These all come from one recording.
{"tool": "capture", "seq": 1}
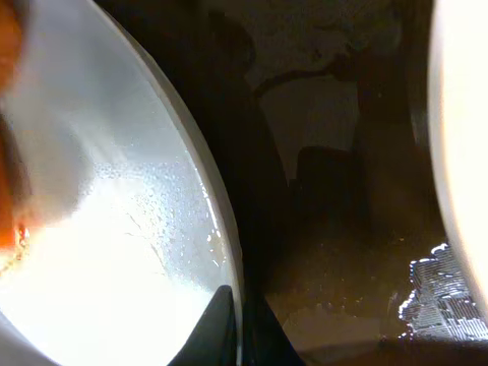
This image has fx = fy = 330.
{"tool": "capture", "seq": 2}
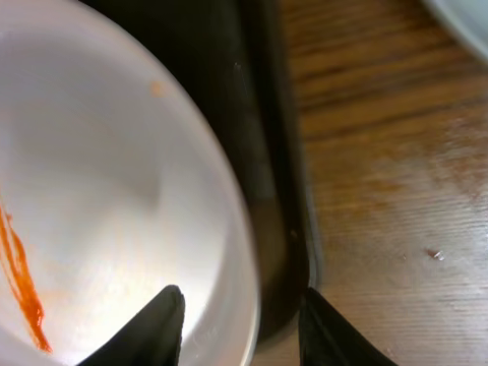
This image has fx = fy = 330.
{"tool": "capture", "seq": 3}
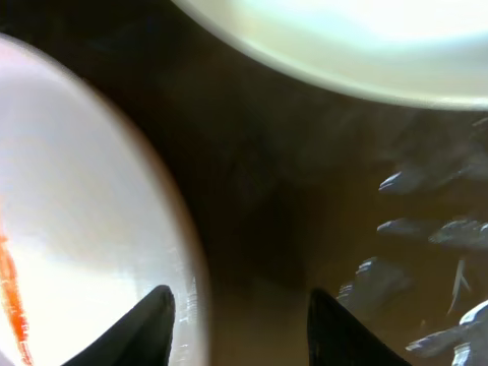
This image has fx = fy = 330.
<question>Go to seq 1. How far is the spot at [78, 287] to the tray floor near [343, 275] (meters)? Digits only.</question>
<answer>0.100</answer>
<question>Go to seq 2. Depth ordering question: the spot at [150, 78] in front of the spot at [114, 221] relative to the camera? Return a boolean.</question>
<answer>True</answer>
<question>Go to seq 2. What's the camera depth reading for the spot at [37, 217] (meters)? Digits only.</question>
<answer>0.146</answer>
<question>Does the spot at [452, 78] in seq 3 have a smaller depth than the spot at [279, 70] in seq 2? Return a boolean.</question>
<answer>True</answer>
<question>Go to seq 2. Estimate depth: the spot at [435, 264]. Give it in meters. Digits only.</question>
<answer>0.120</answer>
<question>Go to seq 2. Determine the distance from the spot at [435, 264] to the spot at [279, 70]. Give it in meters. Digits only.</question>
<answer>0.089</answer>
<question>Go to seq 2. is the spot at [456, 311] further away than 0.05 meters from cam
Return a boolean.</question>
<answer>True</answer>
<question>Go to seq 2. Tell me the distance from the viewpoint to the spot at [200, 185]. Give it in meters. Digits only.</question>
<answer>0.126</answer>
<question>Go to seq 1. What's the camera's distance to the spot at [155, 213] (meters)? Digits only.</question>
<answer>0.102</answer>
